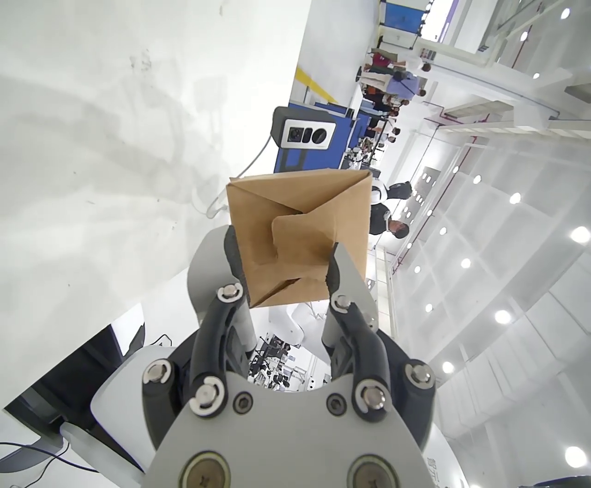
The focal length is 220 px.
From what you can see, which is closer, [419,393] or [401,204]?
[419,393]

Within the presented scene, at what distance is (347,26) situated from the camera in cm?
292.9

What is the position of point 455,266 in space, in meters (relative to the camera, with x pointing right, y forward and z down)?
(4.053, 5.186, 0.405)

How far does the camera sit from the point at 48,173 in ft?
0.512

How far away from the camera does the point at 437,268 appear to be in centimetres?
571.2

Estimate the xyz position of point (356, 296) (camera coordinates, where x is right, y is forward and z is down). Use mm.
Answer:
(30, 95, 20)

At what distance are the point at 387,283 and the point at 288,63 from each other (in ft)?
24.561

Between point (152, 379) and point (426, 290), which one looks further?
point (426, 290)

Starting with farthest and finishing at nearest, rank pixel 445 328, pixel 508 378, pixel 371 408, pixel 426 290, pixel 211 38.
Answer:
1. pixel 426 290
2. pixel 445 328
3. pixel 508 378
4. pixel 211 38
5. pixel 371 408

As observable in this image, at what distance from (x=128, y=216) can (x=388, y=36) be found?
7319mm

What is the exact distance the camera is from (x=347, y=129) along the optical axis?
992mm

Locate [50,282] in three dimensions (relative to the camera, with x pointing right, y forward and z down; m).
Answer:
(-0.215, 0.185, 0.029)

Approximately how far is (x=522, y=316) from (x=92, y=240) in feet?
19.202

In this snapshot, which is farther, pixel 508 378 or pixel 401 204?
pixel 401 204

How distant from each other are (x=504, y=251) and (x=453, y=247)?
131.9 cm

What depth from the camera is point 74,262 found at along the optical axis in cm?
20.1

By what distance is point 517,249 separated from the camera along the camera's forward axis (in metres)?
3.948

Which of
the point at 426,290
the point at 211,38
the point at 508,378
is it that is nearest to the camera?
the point at 211,38

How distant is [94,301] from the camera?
0.238 metres

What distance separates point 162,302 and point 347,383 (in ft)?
5.591

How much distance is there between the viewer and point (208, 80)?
0.272 m

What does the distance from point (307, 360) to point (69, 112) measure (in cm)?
679.0

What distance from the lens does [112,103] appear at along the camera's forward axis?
18.1 cm
